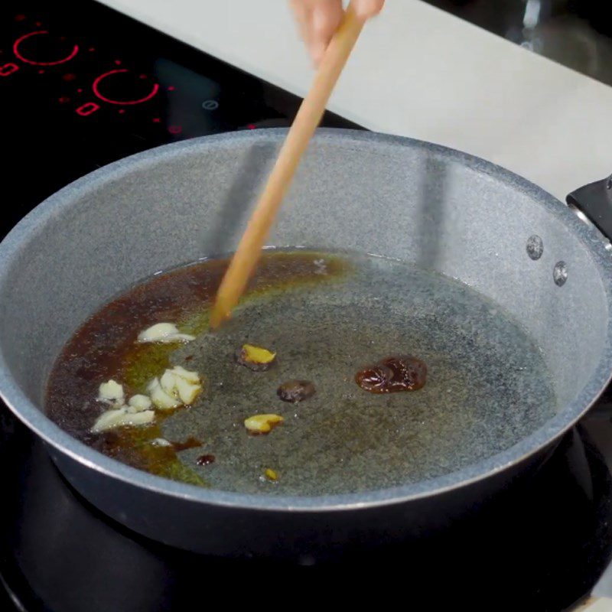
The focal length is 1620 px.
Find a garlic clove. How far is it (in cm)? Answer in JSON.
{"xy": [164, 333], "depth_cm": 77.0}
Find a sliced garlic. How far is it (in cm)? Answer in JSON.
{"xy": [121, 419], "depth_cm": 71.9}
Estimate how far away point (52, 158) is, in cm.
88.5
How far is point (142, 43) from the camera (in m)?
0.976
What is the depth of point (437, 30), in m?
0.957
